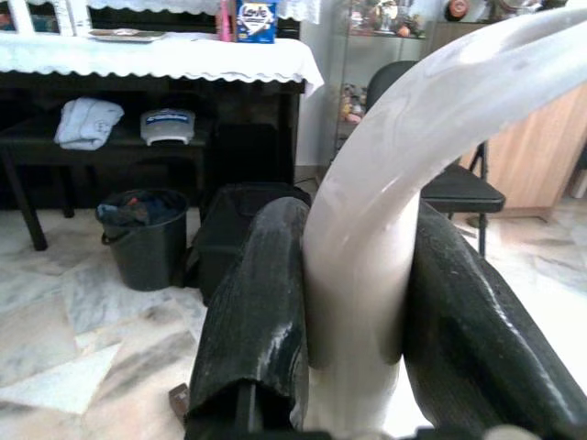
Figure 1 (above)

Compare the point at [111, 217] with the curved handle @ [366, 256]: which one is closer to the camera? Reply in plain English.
The curved handle @ [366, 256] is nearer.
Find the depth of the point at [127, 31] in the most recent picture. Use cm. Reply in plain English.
That's 119.0 centimetres.
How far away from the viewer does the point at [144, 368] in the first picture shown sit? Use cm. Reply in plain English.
Around 96.7 centimetres.
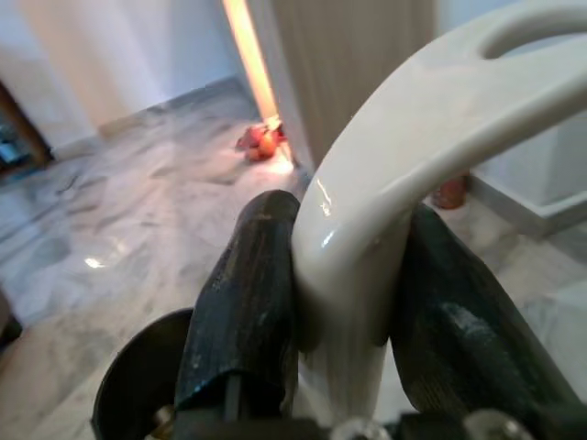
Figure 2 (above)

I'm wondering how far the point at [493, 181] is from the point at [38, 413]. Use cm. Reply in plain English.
I get 135.5 centimetres.
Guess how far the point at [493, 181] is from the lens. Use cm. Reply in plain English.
Maybe 104.1 centimetres.
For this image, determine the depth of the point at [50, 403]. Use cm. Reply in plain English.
The depth is 95.9 centimetres.
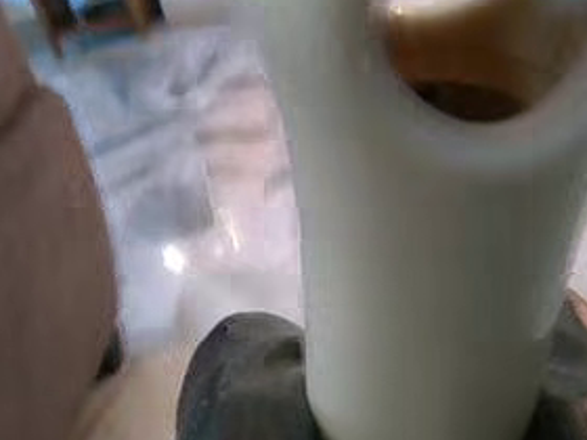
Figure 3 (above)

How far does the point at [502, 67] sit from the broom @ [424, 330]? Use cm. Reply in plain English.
Roughly 2.2 centimetres in a straight line.
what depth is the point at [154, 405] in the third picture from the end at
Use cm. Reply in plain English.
It's 89.1 centimetres away.
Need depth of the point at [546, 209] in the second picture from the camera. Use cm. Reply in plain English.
91.9 centimetres, roughly.
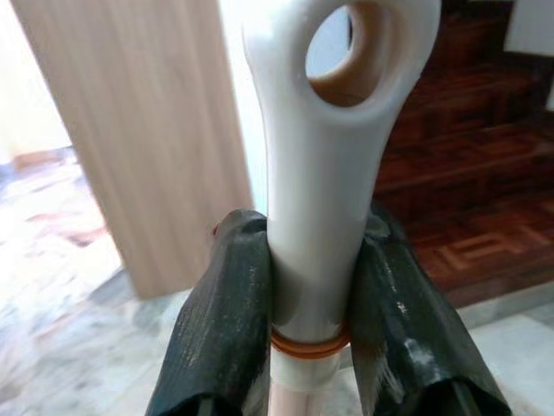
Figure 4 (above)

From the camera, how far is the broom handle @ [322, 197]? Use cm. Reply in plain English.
About 6.5 centimetres from the camera.
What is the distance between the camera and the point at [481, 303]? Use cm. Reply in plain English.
Looks like 88.4 centimetres.
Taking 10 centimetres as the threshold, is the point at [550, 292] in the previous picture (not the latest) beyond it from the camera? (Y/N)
N.
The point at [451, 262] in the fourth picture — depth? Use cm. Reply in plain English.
About 89.7 centimetres.
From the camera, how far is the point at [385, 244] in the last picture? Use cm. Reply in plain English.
Around 7.5 centimetres.
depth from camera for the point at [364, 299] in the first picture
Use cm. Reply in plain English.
6.4 centimetres from the camera.
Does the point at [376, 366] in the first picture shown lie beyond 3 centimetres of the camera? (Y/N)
Y.
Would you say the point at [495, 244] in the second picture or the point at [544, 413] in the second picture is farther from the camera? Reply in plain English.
The point at [495, 244] in the second picture is farther.
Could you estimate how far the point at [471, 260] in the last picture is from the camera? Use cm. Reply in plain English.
Close to 89.8 centimetres.
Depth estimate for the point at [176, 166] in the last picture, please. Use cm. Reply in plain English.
The point at [176, 166] in the last picture sits about 101.1 centimetres away.
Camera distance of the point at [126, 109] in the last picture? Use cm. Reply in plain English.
91.5 centimetres, roughly.
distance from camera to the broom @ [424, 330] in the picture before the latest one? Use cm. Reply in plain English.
It's roughly 6.5 centimetres from the lens.
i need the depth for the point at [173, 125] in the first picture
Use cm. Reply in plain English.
About 122.2 centimetres.
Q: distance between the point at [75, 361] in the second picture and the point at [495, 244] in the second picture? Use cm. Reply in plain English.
Roughly 120.8 centimetres in a straight line.
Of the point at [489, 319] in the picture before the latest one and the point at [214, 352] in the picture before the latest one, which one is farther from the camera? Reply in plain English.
Farther: the point at [214, 352] in the picture before the latest one
